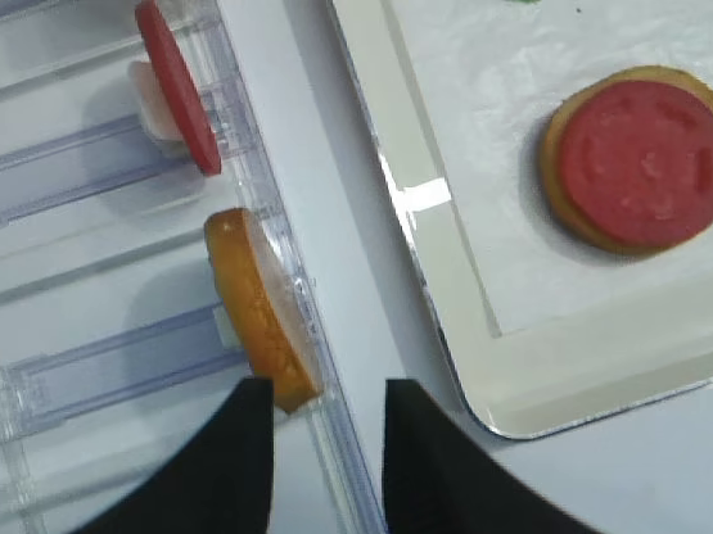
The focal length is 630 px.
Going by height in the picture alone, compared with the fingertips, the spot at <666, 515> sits lower.
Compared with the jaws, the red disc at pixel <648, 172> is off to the right.
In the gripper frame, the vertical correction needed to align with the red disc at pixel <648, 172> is 0.2in up.
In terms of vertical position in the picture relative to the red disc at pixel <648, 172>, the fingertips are further down.
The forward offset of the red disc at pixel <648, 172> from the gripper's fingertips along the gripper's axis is 8.0in.
